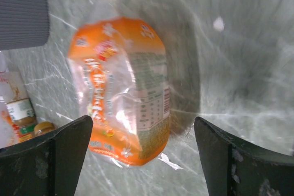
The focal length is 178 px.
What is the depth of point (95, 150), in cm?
20.0
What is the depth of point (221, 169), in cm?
9.4
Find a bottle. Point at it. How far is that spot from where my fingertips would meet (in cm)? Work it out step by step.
Where the fingertips would meet: pixel (142, 119), depth: about 14.9 cm
Bottle: pixel (20, 103), depth: about 46.9 cm
Forward = object depth - fingertip depth = 46.9 - 14.9 = 32.0 cm
Right of the fingertips: about -33.9 cm
Down from the fingertips: about -0.4 cm
Total distance = sqrt(forward^2 + right^2 + down^2) = sqrt(32.0^2 + (-33.9)^2 + (-0.4)^2) = 46.6 cm
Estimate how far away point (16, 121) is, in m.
0.469
